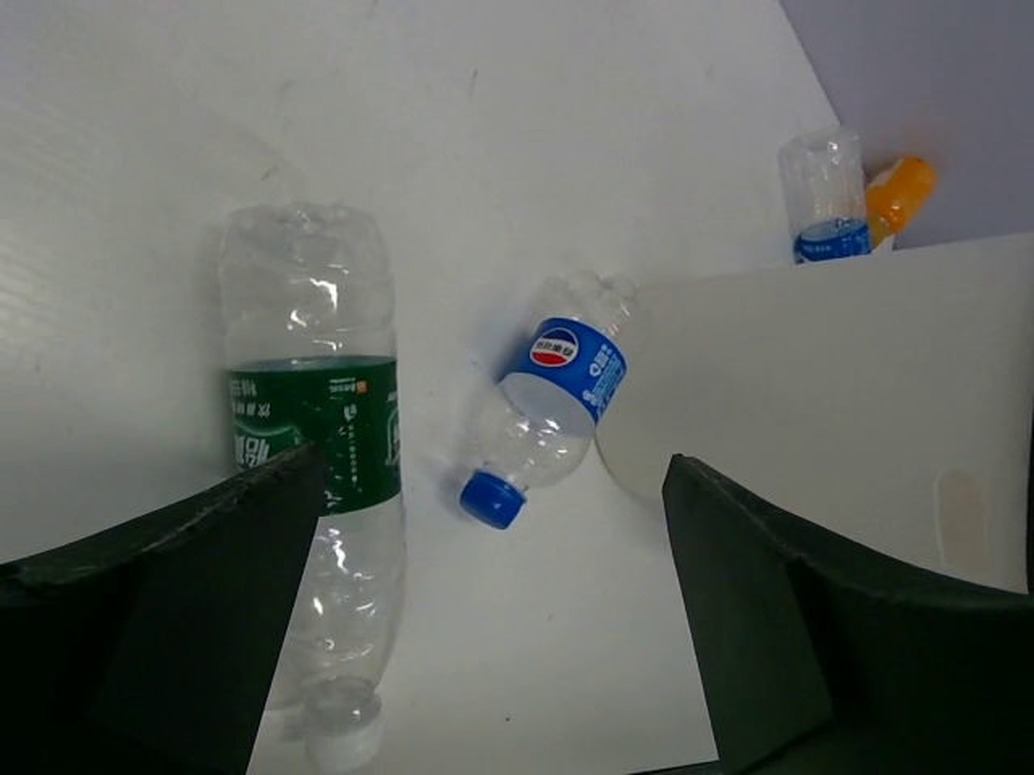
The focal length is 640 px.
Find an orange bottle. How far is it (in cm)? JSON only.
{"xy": [899, 192], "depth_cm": 72.5}
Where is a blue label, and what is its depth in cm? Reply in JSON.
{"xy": [569, 354], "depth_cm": 33.5}
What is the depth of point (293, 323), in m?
0.225
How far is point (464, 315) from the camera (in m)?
0.344
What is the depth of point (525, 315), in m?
0.378
